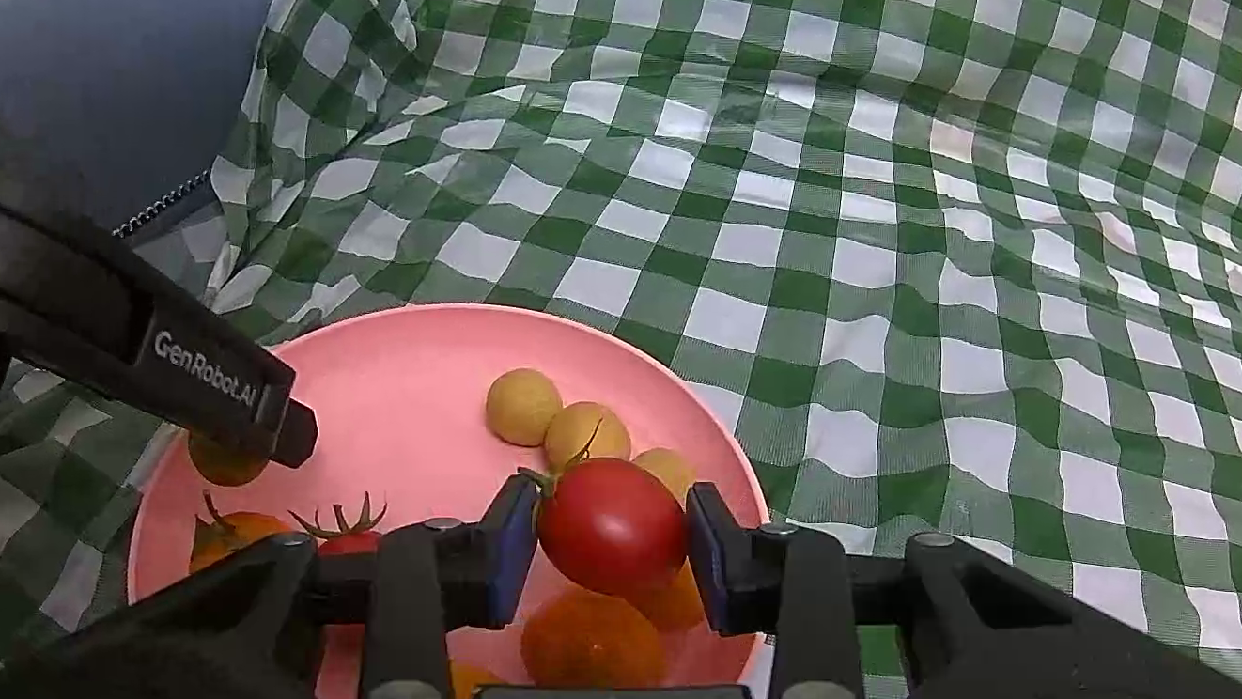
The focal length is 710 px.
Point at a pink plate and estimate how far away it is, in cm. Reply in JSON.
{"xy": [394, 386], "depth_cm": 25.9}
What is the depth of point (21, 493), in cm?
19.2
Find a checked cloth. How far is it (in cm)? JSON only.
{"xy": [910, 69], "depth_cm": 42.5}
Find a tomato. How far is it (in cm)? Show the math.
Position in the image: (613, 531)
Opposite edges: (553, 492), (679, 568)
Apparent size = √((679 - 553)² + (568 - 492)²) = 147 px
Real size ≈ 2.9 cm
Depth = focal length × real size / apparent size = 710 × 2.9 / 147 = 14.0 cm
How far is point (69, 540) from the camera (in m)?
0.188
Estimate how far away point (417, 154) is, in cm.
39.9
